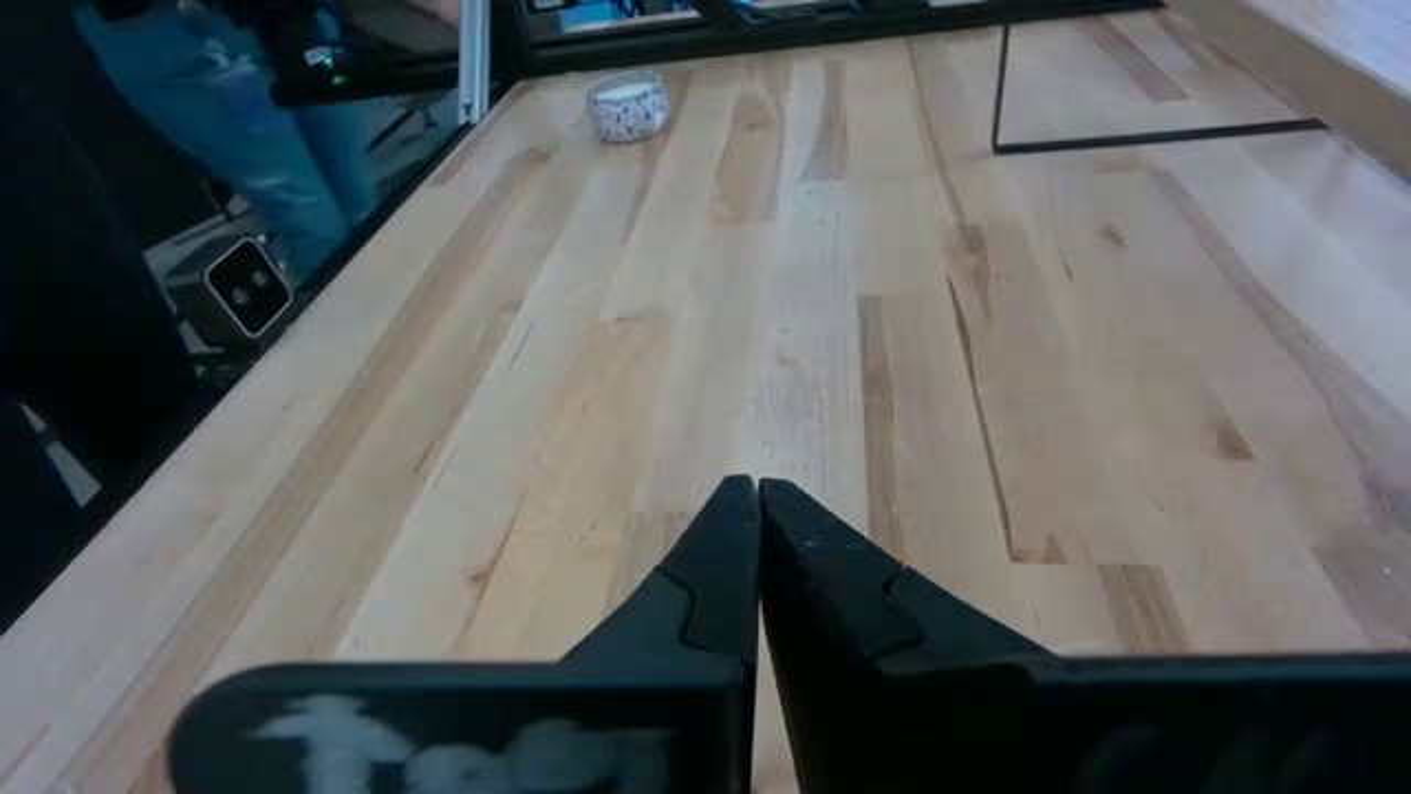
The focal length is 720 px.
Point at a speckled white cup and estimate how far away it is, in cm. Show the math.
Location: (629, 102)
Opposite edges: (589, 115), (669, 99)
Span in pixels = sqrt((669 - 589)^2 + (115 - 99)^2) = 82 px
Physical span: about 6.2 cm
Depth = focal length * physical span / span in pixels = 720 * 6.2 / 82 = 54.4 cm
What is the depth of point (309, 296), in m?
0.435
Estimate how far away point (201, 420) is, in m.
0.355
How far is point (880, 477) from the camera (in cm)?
26.4
